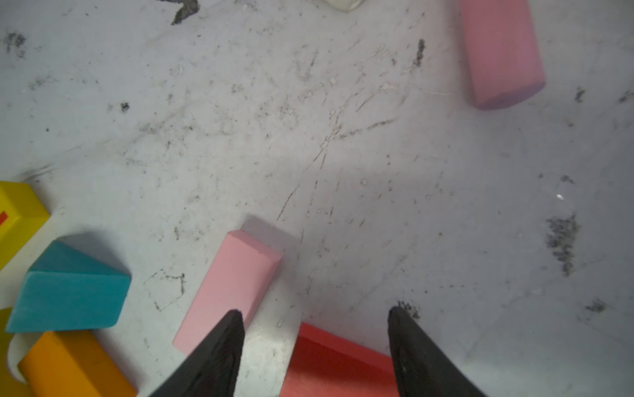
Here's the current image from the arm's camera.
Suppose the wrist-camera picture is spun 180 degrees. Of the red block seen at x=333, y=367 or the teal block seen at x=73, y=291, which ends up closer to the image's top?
The red block
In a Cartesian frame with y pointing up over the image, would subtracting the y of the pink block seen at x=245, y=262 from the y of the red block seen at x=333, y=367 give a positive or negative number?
Negative
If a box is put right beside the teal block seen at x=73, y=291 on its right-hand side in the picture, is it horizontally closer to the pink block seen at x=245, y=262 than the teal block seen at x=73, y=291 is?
Yes
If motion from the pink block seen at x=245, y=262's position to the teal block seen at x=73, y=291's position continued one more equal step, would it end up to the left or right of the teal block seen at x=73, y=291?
Left
